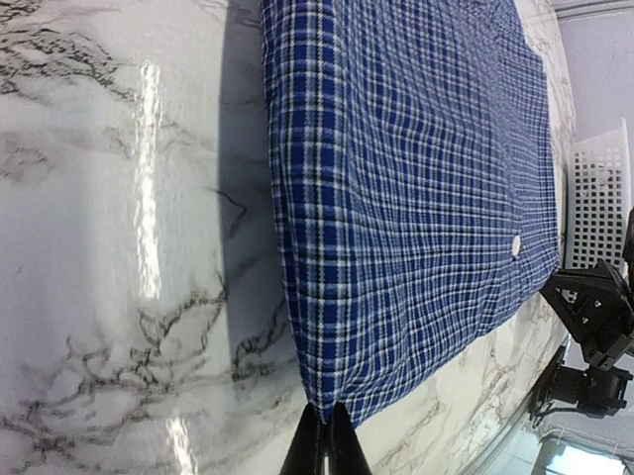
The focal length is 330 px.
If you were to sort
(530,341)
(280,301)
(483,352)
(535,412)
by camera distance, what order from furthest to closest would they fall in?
(535,412) → (530,341) → (483,352) → (280,301)

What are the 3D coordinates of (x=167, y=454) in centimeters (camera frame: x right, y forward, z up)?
(-5.5, 9.4, -7.5)

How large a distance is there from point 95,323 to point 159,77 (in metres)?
0.076

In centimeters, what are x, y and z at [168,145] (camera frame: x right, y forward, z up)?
(-4.7, 9.1, 3.0)

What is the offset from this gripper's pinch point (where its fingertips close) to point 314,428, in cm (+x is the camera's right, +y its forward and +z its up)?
(-0.3, -1.7, 0.7)

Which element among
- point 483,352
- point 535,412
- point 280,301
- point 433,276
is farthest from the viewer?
point 535,412

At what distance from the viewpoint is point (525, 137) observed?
0.241 metres

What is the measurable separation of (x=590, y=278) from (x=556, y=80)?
1.186 feet

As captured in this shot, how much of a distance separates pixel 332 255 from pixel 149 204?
0.056m

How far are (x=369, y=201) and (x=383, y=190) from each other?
1.1 cm

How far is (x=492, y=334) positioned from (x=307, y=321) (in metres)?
0.221

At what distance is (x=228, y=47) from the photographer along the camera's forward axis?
3.87 inches

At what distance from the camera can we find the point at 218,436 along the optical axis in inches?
4.17

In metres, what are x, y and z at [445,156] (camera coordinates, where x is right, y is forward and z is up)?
(0.063, 0.161, 0.045)

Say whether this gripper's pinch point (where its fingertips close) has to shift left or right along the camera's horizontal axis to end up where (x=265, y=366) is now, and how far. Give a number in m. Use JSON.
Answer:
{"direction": "left", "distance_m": 0.022}

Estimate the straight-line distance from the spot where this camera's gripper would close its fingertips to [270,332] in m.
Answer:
0.039

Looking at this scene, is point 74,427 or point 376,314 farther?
point 376,314

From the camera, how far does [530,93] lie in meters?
0.240

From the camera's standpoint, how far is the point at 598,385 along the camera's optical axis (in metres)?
0.379

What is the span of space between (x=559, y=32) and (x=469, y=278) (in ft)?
2.263

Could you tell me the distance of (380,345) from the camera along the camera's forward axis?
0.123 meters

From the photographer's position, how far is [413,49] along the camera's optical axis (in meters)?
0.143

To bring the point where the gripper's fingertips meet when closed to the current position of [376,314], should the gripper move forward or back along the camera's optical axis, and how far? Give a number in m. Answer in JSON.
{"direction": "forward", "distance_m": 0.029}

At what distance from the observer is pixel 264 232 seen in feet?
0.374

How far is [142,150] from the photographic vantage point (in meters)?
0.086

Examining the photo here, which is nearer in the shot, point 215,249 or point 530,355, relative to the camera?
point 215,249
